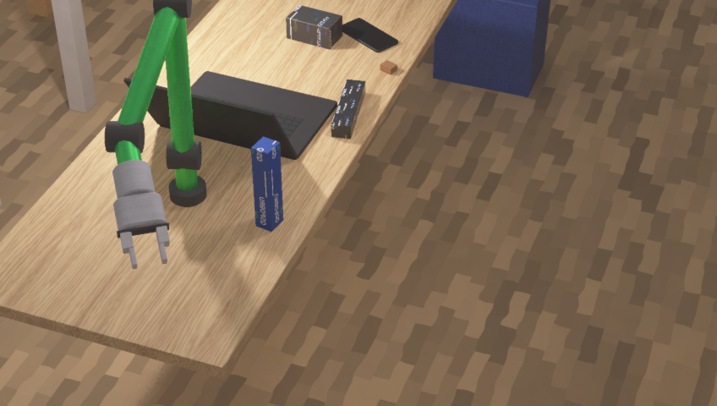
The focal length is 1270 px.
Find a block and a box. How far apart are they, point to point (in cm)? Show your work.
Block: pixel (388, 67), depth ≈ 314.6 cm
Box: pixel (314, 27), depth ≈ 322.2 cm
Offset across the image ≈ 21.6 cm
Depth offset = 322.2 - 314.6 = 7.6 cm
Straight-line distance = √(offset across the image² + depth offset²) = √(21.6² + 7.6²) = 22.9 cm
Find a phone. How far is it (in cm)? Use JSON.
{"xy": [369, 35], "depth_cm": 328.2}
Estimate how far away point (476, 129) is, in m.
4.19
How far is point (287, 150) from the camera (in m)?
2.84
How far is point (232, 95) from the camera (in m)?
3.06
